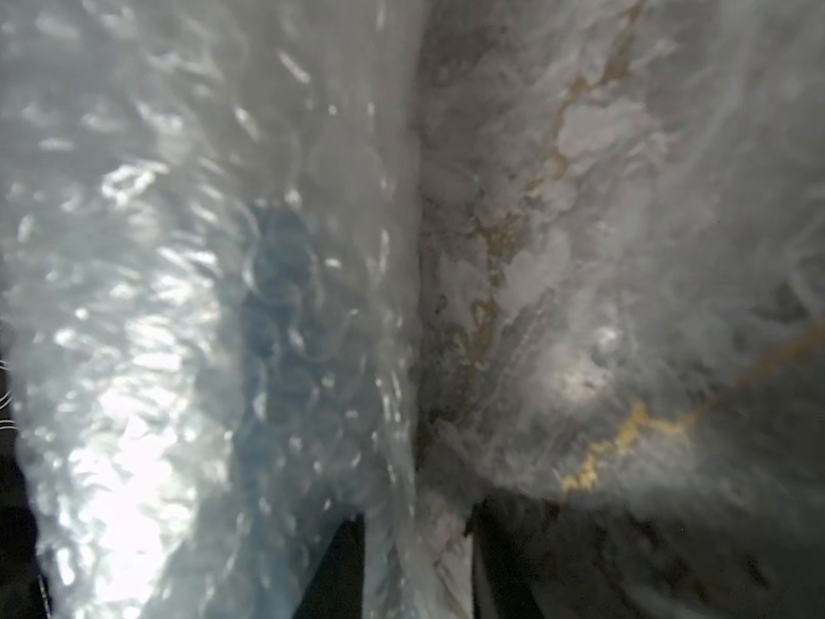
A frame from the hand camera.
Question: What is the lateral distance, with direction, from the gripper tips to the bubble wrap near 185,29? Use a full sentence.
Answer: In the left-right direction, the bubble wrap near 185,29 is displaced from the claw by 32 mm to the left.

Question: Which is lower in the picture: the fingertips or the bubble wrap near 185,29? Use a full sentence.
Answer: In the picture, the fingertips appear lower than the bubble wrap near 185,29.

